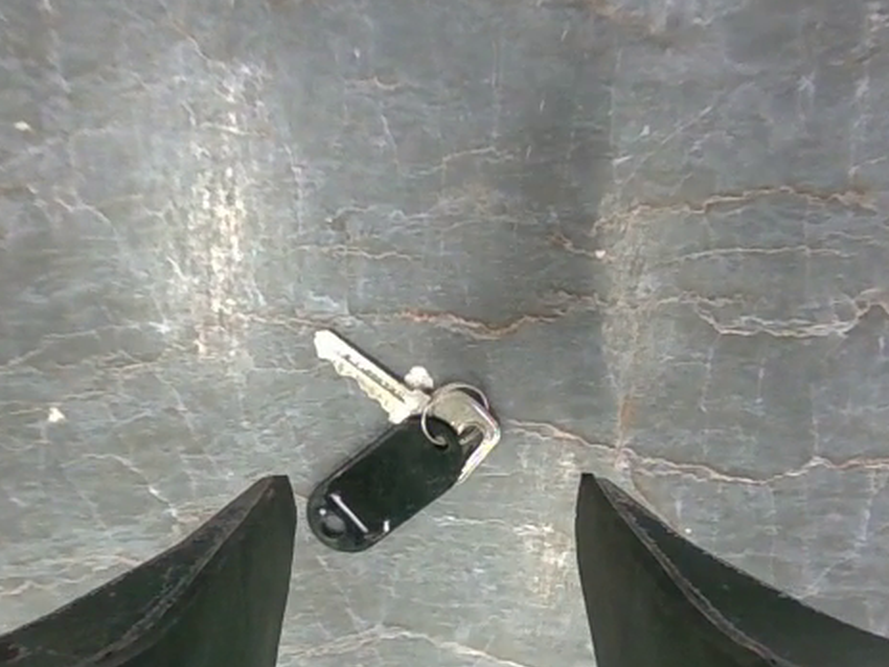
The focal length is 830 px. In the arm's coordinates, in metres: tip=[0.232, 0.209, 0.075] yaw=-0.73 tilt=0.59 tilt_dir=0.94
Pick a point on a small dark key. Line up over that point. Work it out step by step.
Small dark key: pixel (399, 474)
Going straight down, the gripper lands at: (452, 395)
Offset right in the image ≈ -0.014 m
Offset up in the image ≈ -0.022 m
Image right, in the arm's axes = (cos(yaw), sin(yaw)) = (cos(-0.73), sin(-0.73)) = (0.745, -0.667)
Image up, in the arm's axes = (-sin(yaw), cos(yaw)) = (0.667, 0.745)
Move = offset right × image right + offset up × image up = -0.014 × (0.745, -0.667) + (-0.022) × (0.667, 0.745) = (-0.025, -0.007) m
Goal = tip + move = (0.232, 0.209) + (-0.025, -0.007) = (0.207, 0.202) m
Length of the move = √((-0.025)² + (-0.007)²) = 0.026 m
Lined up already (within 0.02 m)? 0.026 ≥ 0.02, so no
